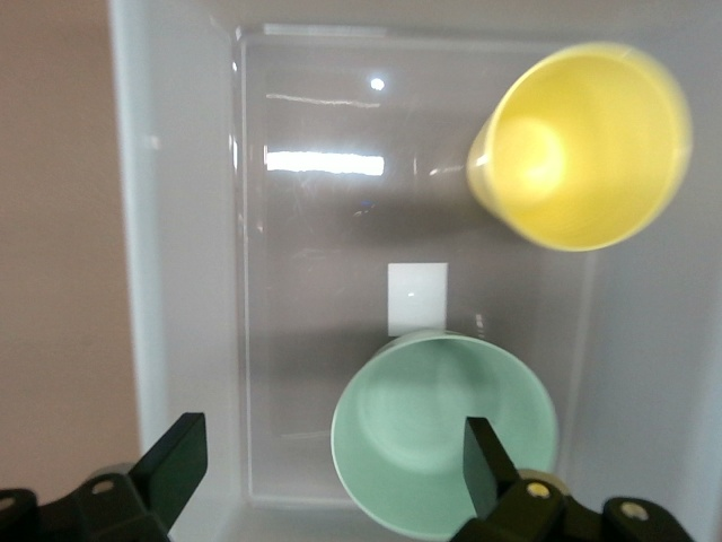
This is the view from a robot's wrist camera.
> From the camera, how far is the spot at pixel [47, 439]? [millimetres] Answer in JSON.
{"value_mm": 290}
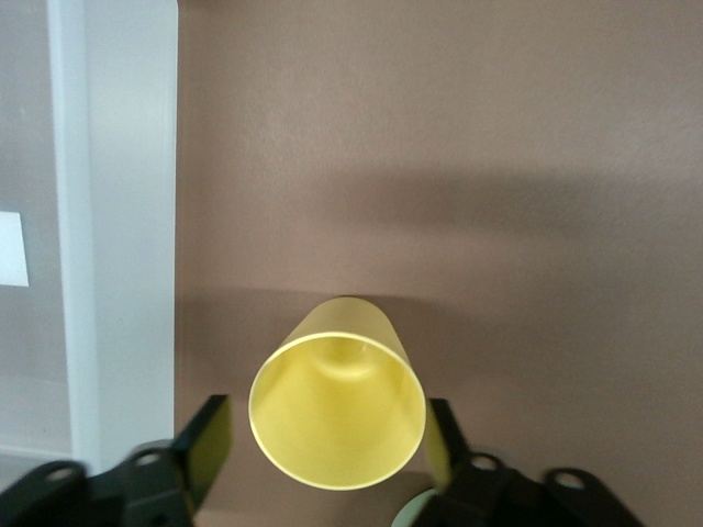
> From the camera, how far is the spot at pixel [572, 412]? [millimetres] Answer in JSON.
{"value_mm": 269}
